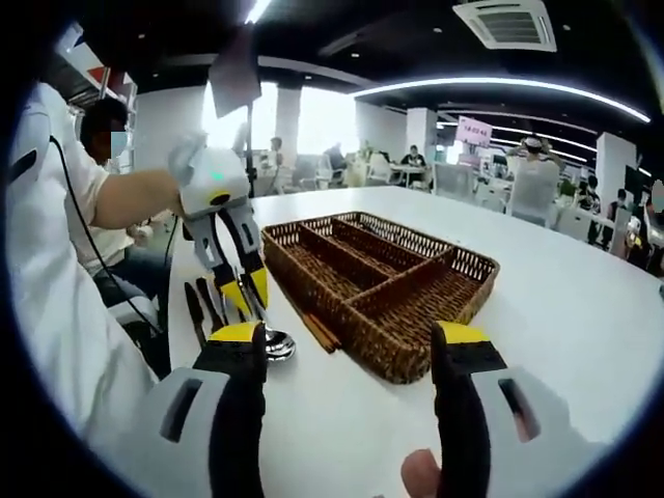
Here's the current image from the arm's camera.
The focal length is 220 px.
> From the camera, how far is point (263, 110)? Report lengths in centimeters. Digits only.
355.9
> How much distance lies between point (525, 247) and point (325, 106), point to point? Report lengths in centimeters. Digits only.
475.3
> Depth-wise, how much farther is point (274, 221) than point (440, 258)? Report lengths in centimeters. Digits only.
27.1
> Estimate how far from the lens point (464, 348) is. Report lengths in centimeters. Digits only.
7.5
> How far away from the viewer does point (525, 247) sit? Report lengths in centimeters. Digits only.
47.1
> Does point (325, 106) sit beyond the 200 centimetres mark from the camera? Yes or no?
Yes.
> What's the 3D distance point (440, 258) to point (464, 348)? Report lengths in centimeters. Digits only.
26.3
